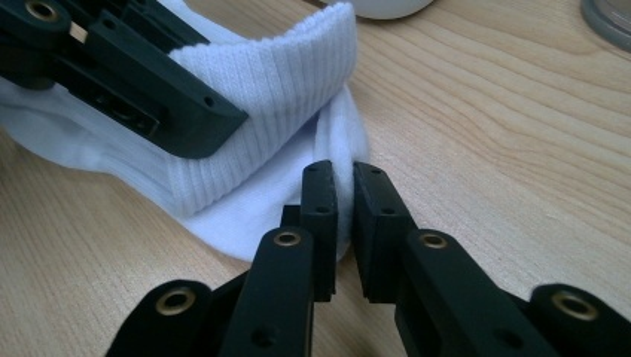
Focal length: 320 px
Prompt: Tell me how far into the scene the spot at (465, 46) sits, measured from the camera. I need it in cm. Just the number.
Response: 14.9

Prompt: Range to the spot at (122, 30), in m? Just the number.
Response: 0.071

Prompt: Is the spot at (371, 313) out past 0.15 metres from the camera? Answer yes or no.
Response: no

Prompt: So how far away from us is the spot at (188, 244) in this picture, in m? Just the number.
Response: 0.117

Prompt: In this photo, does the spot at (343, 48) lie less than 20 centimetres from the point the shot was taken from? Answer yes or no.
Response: yes

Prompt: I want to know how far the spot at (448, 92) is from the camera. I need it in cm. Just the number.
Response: 13.8

